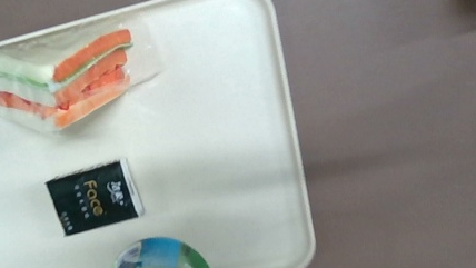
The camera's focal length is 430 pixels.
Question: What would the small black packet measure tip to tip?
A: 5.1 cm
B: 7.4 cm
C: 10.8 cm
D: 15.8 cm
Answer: B

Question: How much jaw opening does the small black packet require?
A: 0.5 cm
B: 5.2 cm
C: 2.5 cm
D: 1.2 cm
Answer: B

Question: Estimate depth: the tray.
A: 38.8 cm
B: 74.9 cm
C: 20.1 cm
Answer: A

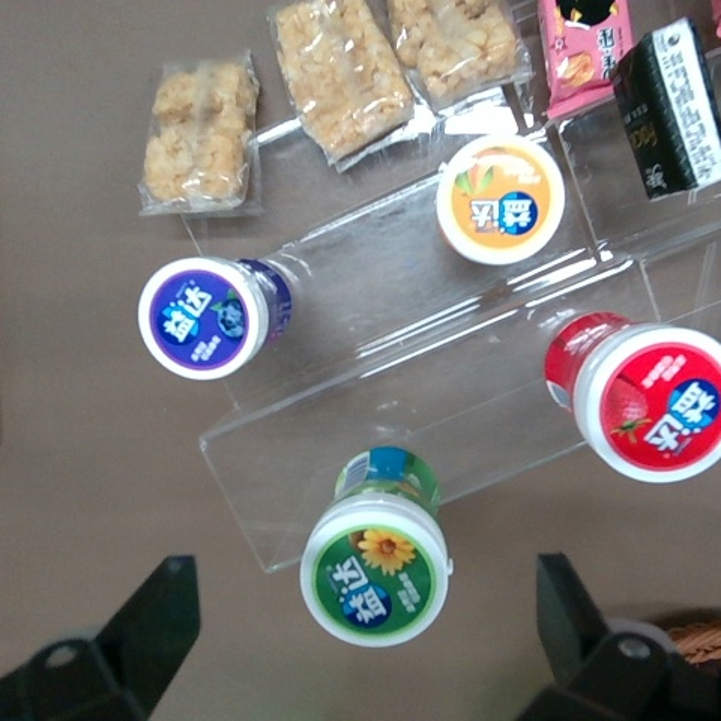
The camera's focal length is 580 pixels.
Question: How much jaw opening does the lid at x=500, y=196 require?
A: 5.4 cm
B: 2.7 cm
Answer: A

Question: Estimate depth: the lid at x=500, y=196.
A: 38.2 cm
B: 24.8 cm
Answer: B

